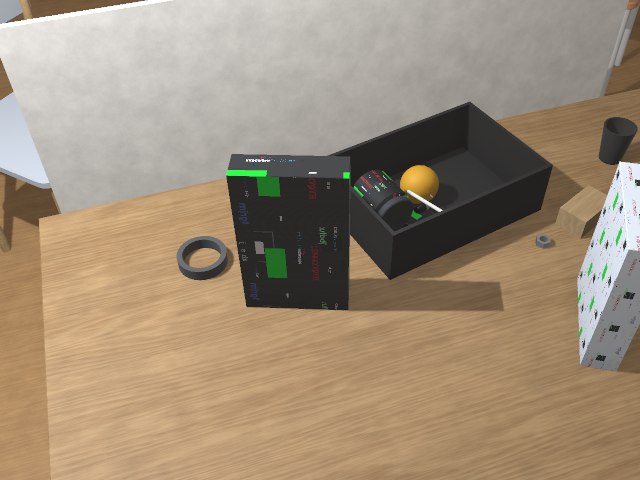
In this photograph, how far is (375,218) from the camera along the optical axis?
4.218ft

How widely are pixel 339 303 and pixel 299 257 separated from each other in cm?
13.7

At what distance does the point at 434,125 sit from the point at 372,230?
33.7 cm

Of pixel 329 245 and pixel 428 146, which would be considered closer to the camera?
pixel 329 245

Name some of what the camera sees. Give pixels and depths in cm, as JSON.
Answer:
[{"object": "cup", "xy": [616, 139], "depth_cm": 150.1}, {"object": "jar", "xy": [385, 198], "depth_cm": 131.4}]

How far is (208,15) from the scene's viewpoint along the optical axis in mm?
1620

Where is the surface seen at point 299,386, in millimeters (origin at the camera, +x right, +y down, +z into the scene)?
(-34, 246, 1171)

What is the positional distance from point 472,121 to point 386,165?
0.719 feet

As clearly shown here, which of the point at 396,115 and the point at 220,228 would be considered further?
the point at 396,115

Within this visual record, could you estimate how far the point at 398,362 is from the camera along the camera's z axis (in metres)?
1.200

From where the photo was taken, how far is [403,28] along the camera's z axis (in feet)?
5.925

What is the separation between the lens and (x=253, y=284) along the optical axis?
49.08 inches

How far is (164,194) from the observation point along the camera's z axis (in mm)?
1523

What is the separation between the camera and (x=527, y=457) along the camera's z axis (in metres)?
1.072

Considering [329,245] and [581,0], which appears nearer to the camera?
[329,245]

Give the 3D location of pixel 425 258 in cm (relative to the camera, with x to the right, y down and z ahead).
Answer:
(20.4, 3.6, 134.9)

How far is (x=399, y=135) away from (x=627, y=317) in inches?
23.87

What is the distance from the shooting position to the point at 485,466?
1.063 metres
